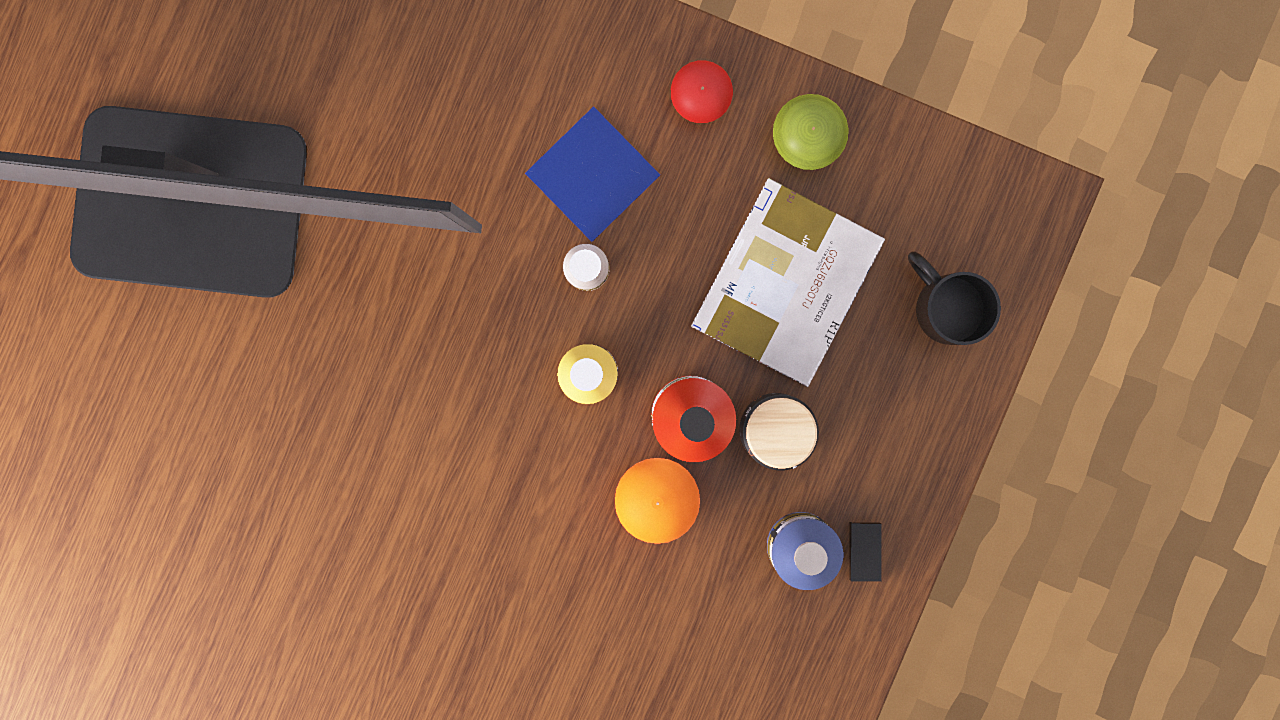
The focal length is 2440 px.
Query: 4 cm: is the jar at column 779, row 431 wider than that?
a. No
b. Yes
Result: b
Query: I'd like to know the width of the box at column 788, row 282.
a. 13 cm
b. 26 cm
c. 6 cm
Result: a
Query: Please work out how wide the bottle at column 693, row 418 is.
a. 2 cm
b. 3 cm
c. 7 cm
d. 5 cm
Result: c
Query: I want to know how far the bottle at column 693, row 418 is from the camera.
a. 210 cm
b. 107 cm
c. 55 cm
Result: a
